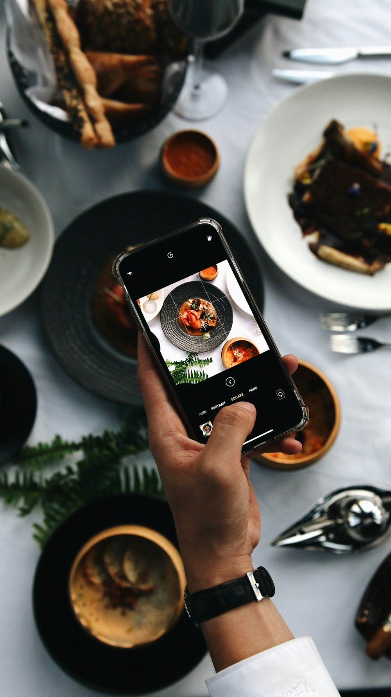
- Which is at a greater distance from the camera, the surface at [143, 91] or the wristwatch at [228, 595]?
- the surface at [143, 91]
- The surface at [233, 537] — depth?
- 52.1cm
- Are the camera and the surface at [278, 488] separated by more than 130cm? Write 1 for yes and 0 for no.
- 0
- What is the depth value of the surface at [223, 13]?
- 63.4cm
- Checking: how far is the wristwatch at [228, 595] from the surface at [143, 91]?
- 46.9cm
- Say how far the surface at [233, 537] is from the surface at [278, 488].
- 18.9cm
